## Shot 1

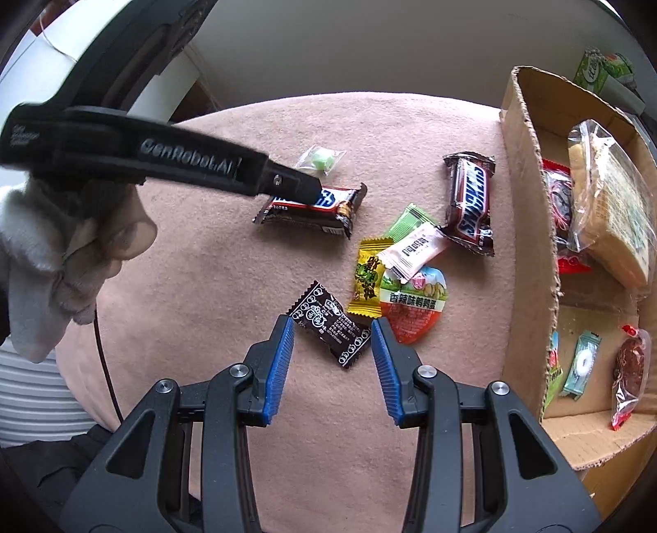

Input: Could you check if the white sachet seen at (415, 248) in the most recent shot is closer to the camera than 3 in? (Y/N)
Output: N
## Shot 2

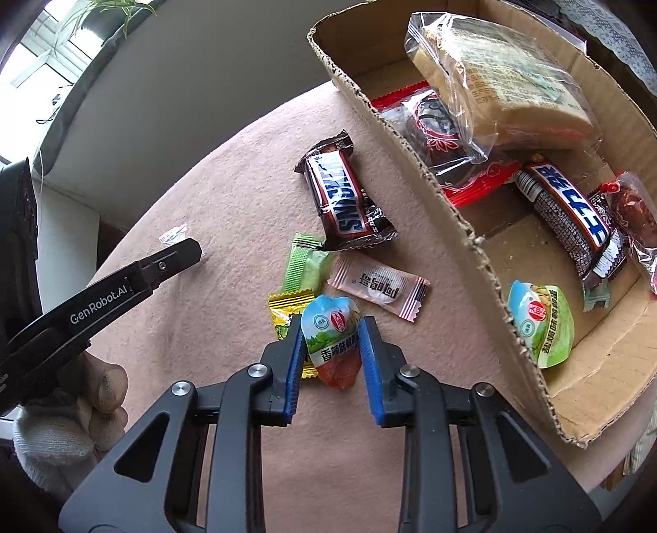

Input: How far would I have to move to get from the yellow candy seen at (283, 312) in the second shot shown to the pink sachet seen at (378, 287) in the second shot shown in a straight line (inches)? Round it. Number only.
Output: 2
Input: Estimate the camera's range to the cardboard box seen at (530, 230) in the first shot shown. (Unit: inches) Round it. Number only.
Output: 4
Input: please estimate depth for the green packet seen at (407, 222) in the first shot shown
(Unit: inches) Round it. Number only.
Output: 6
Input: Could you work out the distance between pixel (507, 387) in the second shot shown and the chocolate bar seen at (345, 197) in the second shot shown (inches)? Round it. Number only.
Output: 5
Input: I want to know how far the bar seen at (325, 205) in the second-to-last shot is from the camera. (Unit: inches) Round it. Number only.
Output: 6
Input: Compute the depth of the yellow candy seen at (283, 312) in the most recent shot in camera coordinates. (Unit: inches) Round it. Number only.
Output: 5
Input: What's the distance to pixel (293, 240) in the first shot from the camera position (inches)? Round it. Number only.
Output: 7
